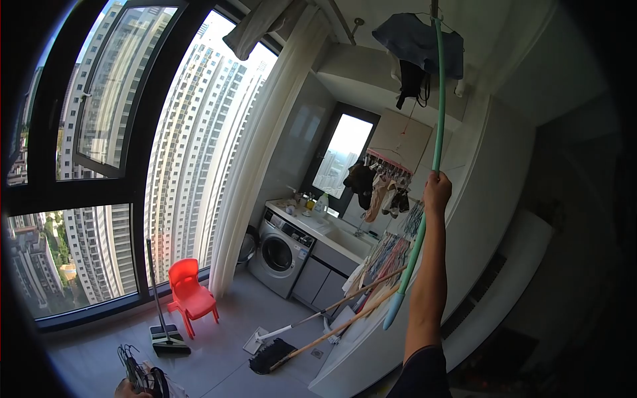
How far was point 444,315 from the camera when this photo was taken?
698mm

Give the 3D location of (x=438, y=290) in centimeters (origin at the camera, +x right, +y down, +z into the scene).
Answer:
(25.0, 19.4, 34.2)

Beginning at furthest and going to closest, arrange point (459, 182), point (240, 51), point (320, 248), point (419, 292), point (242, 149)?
point (320, 248)
point (242, 149)
point (459, 182)
point (240, 51)
point (419, 292)

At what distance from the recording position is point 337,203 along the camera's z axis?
2238 millimetres

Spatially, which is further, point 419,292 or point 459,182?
point 459,182

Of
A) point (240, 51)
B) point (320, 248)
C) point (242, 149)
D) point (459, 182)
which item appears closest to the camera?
point (240, 51)

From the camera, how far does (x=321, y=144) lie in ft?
7.735

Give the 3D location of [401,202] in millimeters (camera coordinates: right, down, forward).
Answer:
(444, 19, 1045)

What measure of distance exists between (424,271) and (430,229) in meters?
0.091

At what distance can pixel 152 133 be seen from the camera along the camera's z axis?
73.7 cm

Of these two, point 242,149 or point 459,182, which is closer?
point 459,182

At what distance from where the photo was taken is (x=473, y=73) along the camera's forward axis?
0.891m

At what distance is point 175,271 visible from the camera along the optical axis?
41.58 inches

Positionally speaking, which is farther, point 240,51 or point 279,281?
point 279,281

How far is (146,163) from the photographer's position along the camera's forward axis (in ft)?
2.519

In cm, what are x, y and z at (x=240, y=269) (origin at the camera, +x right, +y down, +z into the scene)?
(-87.8, 79.0, 204.9)

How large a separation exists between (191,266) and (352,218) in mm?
1730

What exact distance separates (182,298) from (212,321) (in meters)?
0.419

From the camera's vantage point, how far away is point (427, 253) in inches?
14.89

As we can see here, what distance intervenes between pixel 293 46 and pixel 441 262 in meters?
1.359

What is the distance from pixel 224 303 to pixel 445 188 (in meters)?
1.912

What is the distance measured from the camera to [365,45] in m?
1.137

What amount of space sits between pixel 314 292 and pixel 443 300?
1737 millimetres
